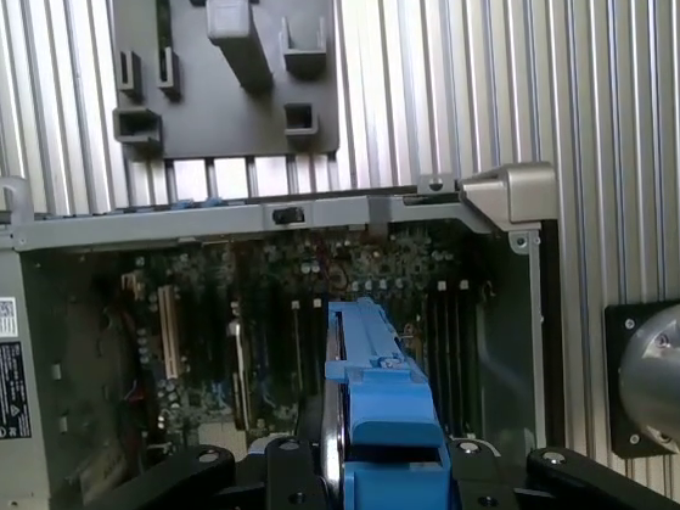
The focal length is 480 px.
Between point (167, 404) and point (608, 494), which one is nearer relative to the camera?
point (608, 494)

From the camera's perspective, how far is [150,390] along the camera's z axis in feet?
1.462

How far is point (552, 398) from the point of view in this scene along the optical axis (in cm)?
32.1

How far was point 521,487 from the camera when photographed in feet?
0.354

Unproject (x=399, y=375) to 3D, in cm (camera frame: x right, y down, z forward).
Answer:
(1.5, 2.9, 11.7)

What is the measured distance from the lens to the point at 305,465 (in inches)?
3.87

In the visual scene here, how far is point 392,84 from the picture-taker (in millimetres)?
462

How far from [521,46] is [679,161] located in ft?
0.628

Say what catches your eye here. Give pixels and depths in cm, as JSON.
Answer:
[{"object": "motherboard", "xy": [242, 324], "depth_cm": 38.8}, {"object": "disk", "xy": [377, 386], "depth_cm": 11.2}]

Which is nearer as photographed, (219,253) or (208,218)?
(208,218)

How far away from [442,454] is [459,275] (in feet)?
1.193

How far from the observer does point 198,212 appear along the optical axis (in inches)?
11.47

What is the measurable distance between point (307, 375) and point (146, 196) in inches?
9.00

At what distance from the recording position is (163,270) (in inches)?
17.58

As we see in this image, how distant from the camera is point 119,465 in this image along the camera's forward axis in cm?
40.9

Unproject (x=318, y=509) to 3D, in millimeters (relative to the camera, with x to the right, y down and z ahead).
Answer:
(-4, 45, 84)

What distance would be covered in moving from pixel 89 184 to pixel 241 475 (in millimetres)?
423

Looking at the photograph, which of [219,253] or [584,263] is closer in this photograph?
[219,253]
